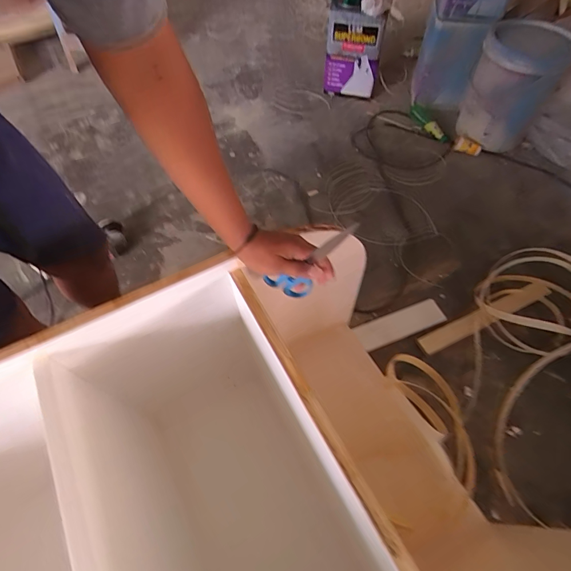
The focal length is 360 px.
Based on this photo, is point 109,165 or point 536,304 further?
point 109,165

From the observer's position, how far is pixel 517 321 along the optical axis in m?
1.074

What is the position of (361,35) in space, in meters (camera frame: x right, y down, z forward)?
(0.320, -1.055, 1.537)

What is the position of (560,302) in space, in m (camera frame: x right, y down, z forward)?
(0.876, 0.055, 1.157)

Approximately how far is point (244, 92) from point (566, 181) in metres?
1.484

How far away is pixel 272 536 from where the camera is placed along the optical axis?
850mm

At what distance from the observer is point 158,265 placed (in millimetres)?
1228

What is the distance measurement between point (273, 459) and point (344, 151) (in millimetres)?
1217

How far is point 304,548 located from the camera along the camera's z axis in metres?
0.828

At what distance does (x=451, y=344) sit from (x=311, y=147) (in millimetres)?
997

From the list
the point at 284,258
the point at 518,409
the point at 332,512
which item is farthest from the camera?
the point at 518,409

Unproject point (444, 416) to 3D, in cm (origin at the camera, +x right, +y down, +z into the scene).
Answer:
(40.1, 33.0, 91.5)

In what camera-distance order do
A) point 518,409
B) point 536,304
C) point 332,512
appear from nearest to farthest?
point 332,512 → point 518,409 → point 536,304

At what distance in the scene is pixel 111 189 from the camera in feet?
4.725

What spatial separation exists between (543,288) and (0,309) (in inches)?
55.91

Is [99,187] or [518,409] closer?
[518,409]

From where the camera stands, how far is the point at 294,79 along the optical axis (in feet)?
6.031

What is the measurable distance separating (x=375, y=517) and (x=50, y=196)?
2.058ft

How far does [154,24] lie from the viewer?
0.315 m

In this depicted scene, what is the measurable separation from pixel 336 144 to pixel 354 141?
119mm

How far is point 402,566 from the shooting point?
37.0cm

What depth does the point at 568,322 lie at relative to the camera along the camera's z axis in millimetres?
1141
